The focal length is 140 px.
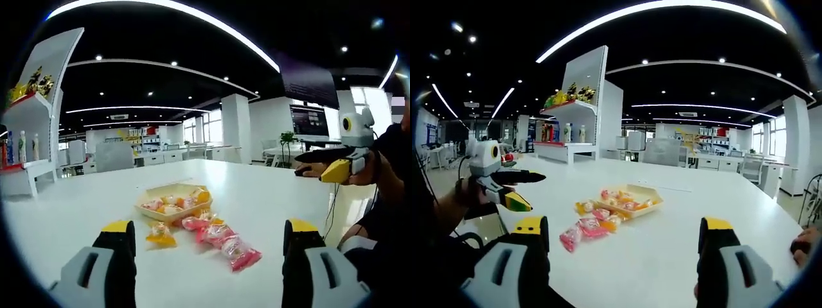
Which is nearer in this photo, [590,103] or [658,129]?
[590,103]

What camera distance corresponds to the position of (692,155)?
7.499 feet

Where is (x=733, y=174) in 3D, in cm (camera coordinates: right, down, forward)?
(90.4, 15.8, 81.9)

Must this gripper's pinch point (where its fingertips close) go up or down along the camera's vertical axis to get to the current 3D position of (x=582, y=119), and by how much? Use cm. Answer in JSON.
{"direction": "up", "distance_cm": 42.4}

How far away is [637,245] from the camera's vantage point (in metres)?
0.228

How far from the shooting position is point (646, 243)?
234 mm

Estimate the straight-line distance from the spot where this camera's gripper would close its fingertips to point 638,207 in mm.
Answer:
241

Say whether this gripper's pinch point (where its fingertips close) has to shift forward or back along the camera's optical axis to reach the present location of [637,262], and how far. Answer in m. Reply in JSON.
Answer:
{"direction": "forward", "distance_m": 0.052}

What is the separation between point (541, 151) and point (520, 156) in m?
0.250

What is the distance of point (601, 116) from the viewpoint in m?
3.128

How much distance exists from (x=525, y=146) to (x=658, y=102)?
680.2 cm

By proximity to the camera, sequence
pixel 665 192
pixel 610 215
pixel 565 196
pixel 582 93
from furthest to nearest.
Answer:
pixel 582 93, pixel 665 192, pixel 565 196, pixel 610 215

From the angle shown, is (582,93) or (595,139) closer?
(582,93)

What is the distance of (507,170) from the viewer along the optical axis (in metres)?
0.225

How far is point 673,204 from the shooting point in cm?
41.9

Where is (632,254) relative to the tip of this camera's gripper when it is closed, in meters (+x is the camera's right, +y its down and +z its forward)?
(0.006, 0.130, 0.075)

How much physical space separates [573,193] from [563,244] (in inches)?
10.96

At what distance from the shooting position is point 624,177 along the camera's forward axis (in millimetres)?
757

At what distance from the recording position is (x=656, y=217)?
0.343 m

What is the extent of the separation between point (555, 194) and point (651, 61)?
10.029 ft

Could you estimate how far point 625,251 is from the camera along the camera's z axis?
0.693ft

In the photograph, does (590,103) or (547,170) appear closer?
(547,170)

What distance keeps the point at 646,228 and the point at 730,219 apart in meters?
0.264

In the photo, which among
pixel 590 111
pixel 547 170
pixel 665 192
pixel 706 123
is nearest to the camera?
pixel 665 192

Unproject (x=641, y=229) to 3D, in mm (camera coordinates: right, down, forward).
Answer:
(45, 178, 286)

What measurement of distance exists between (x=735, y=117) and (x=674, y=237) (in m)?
6.680

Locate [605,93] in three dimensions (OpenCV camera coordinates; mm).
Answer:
(-431, -1559, 3175)
